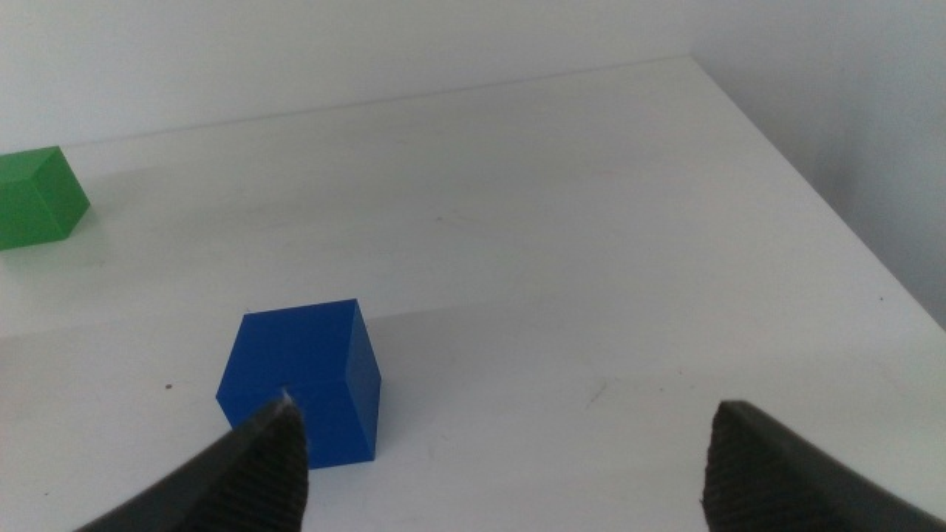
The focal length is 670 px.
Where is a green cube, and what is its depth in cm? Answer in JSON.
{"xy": [39, 192], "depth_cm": 46.5}
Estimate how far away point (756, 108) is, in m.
0.64
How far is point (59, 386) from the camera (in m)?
0.35
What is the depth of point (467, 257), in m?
0.39
